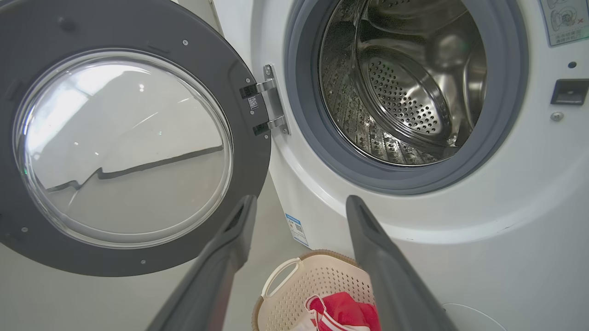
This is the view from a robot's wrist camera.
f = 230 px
| est. distance the spot at pixel column 446, row 233 to the spot at pixel column 453, row 268 (m) | 0.05 |
| excess range of the spot at pixel column 233, row 32 relative to the spot at pixel column 93, row 219 (m) | 0.07 |
| larger camera distance the spot at pixel column 532, row 210 or the spot at pixel column 150, row 235 | spot at pixel column 150, row 235 |
| the spot at pixel column 453, row 268 compared to the spot at pixel column 359, row 151, nearer | spot at pixel column 453, row 268 |
